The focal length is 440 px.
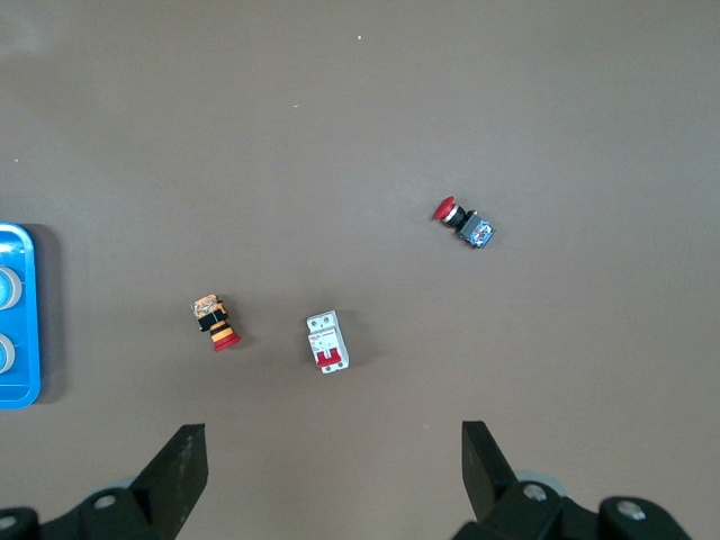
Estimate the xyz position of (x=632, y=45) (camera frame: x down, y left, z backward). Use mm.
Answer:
(-309, -369, -588)

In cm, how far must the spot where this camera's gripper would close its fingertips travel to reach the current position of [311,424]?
50.5

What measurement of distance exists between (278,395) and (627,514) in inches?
23.01

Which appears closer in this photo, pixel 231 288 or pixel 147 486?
pixel 147 486

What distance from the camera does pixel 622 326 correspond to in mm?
618

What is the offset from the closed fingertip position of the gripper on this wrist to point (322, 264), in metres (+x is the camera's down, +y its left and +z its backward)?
(-0.069, 0.046, -0.456)

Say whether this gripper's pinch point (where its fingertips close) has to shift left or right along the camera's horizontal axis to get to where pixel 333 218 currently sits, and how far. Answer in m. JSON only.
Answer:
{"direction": "left", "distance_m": 0.030}

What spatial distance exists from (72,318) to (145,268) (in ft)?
0.441

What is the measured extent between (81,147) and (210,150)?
18.6cm

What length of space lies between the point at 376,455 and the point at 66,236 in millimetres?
550

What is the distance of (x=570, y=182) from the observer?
0.604 meters

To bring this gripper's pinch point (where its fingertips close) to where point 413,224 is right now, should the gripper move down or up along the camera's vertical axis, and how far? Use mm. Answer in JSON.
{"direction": "up", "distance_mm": 126}

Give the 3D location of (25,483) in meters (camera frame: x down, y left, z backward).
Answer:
(0.318, 0.507, -0.650)

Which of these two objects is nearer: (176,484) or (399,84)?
(176,484)

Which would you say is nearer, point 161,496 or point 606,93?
point 161,496

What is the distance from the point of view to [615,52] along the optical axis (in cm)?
58.9

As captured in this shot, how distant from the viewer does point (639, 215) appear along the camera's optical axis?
60.6 cm

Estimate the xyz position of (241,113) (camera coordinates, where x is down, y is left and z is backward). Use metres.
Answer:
(-0.221, 0.169, -0.605)

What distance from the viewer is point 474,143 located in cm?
60.3

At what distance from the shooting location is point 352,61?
1.958 feet

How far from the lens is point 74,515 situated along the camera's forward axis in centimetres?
10.0

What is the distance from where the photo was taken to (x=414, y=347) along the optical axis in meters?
0.626

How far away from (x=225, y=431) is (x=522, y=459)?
43.9 cm

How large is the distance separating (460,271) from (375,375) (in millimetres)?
193

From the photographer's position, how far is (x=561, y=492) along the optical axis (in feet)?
2.095
